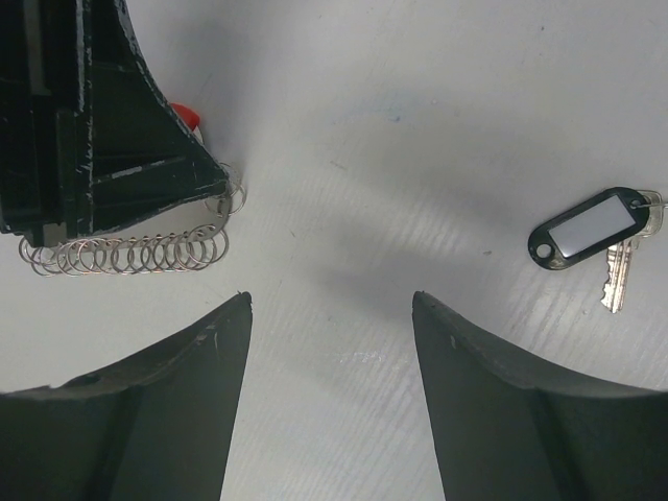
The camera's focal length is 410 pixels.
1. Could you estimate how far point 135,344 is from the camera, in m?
0.257 metres
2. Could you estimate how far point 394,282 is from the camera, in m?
0.204 metres
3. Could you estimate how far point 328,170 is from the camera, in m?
0.212 metres
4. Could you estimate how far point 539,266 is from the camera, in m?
0.183 metres
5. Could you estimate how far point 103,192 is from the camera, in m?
0.158 metres
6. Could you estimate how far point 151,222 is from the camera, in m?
0.249 metres
